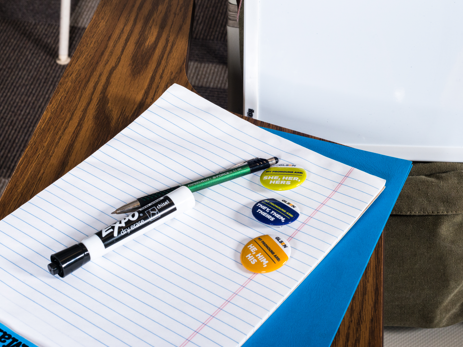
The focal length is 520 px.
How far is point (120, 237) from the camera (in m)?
0.41
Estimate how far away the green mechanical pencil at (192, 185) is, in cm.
46.5
